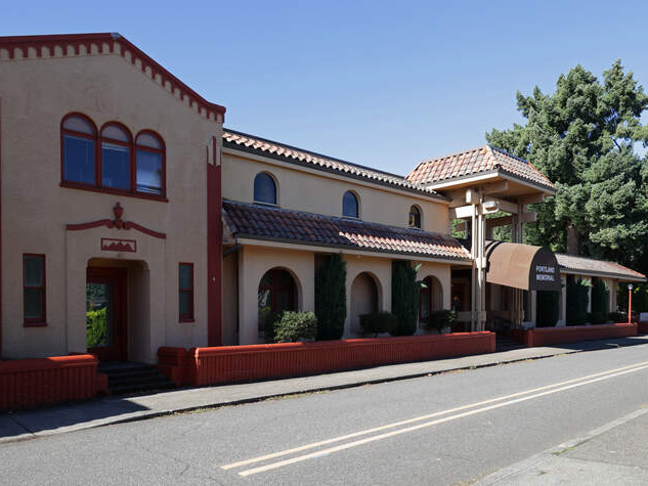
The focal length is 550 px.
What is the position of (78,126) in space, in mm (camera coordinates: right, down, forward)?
(-5313, -2523, 11839)

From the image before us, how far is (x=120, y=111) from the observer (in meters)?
12.5

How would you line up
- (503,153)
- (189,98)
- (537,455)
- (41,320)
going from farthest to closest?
(503,153), (189,98), (41,320), (537,455)

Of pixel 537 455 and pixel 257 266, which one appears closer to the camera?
pixel 537 455

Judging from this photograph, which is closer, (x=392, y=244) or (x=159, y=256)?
(x=159, y=256)

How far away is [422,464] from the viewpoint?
6.50 metres

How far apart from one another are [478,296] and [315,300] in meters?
8.54

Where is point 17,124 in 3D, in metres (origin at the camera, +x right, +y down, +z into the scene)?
(-6.09, -2.36, 10.86)

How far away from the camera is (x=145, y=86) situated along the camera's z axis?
513 inches

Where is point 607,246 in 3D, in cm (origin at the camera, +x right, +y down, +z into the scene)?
(1968, 22, 3894)

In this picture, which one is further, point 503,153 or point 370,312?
point 503,153

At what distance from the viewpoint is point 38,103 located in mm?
11193

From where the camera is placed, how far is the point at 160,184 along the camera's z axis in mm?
13164

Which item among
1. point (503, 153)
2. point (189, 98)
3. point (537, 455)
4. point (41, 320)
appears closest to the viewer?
point (537, 455)

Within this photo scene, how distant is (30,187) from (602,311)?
31.1 meters

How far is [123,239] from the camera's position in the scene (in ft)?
40.1

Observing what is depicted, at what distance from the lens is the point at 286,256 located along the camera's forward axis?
50.9ft

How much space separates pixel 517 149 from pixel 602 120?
604 cm

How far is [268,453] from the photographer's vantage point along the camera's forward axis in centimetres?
684

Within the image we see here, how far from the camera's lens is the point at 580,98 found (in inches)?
1549

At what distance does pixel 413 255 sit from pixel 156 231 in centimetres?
931

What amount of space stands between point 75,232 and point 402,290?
10.9 m

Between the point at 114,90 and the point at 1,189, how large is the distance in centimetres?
340
